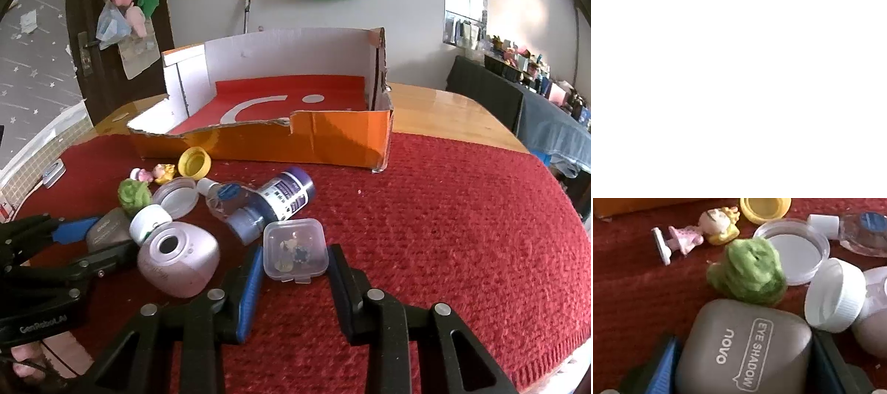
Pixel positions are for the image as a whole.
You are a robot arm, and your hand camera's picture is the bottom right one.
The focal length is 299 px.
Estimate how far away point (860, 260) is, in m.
0.16
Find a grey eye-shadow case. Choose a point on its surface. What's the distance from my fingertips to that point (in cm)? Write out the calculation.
Where the fingertips would meet: at (745, 341), depth ≈ 13.1 cm
Grey eye-shadow case: at (744, 362), depth ≈ 10.4 cm
Ahead = object depth - fingertip depth = 10.4 - 13.1 = -2.7 cm
Right of the fingertips ≈ 0.0 cm
Down from the fingertips ≈ 0.1 cm
Distance = sqrt(ahead^2 + right^2 + down^2) = sqrt((-2.7)^2 + 0.0^2 + 0.1^2) = 2.7 cm
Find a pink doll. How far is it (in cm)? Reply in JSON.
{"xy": [696, 235], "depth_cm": 16.6}
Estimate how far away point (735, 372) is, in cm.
10.2
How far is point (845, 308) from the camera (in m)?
0.11
